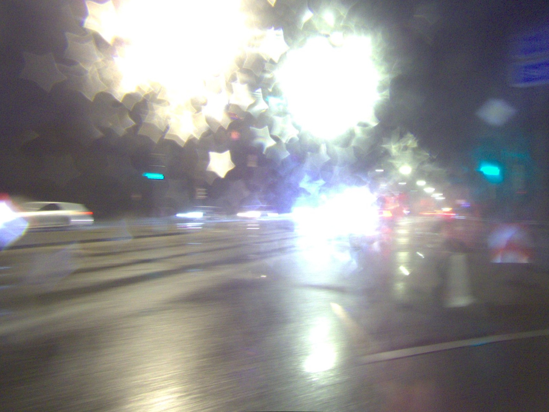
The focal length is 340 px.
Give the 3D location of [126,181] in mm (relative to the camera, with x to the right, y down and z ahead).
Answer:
(-17677, -2775, 41089)

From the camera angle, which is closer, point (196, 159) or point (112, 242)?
point (112, 242)

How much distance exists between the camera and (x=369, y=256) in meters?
9.64

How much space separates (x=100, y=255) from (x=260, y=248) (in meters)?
4.53

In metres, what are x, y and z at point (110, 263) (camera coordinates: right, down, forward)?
(-3.60, 1.21, 7.58)

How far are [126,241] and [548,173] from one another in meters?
12.4

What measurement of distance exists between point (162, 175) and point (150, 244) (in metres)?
5.49

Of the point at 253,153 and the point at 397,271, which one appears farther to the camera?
the point at 253,153

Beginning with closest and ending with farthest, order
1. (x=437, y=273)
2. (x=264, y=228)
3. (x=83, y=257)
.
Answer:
(x=437, y=273)
(x=83, y=257)
(x=264, y=228)

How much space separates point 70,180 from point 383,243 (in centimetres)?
3429

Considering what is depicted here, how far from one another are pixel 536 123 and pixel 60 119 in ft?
134

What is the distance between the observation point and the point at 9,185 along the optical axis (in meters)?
34.7

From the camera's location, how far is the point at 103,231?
1333cm

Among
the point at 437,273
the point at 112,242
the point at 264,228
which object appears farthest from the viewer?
the point at 264,228

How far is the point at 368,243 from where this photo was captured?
1297cm

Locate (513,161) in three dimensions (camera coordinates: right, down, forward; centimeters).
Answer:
(1159, -209, 1592)

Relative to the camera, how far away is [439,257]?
10.2 m

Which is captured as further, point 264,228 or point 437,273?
point 264,228

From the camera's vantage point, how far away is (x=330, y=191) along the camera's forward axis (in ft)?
117

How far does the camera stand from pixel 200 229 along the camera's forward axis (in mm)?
16659

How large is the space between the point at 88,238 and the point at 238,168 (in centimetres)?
4150

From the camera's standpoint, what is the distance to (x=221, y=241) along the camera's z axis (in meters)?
12.2

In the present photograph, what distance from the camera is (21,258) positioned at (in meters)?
8.03
